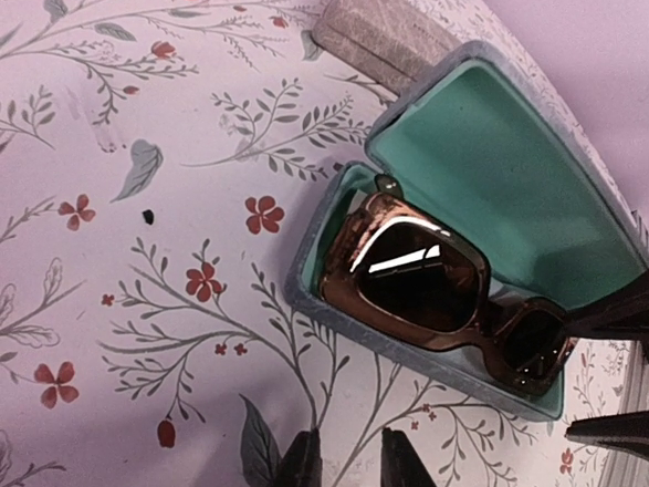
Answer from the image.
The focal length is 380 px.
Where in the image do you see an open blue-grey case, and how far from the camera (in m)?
(498, 183), 0.153m
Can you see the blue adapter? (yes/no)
No
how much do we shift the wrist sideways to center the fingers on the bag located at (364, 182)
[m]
No bag in view
